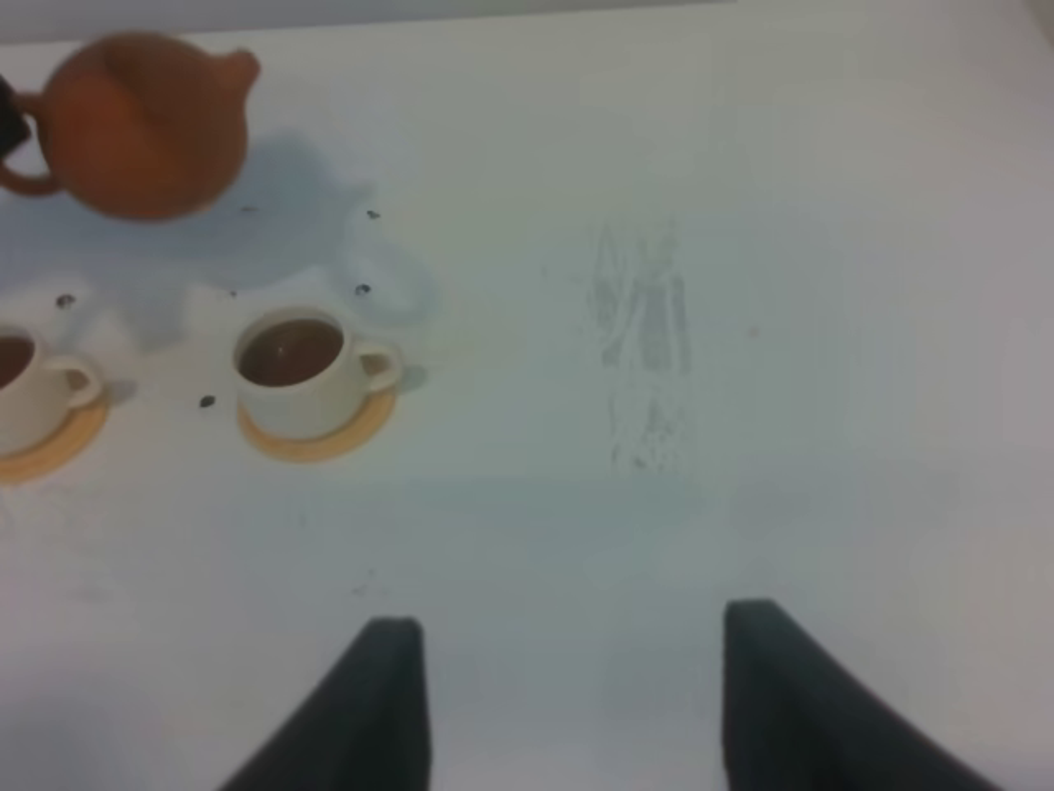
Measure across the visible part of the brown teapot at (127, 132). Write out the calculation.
Real span ≈ 7.3 cm
Edges: (113, 214), (145, 34)
Apparent span = sqrt((145 - 113)^2 + (214 - 34)^2) = 183 px
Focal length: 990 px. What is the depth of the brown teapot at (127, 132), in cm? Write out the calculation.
Depth = focal length * real span / apparent span = 990 * 7.3 / 183 = 39.5 cm
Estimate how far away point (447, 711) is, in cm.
36.1
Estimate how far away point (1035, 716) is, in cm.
34.1
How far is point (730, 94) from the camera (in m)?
0.606
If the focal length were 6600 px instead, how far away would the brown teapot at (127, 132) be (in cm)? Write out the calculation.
Depth = focal length * real span / apparent span = 6600 * 7.3 / 183 = 263.3 cm
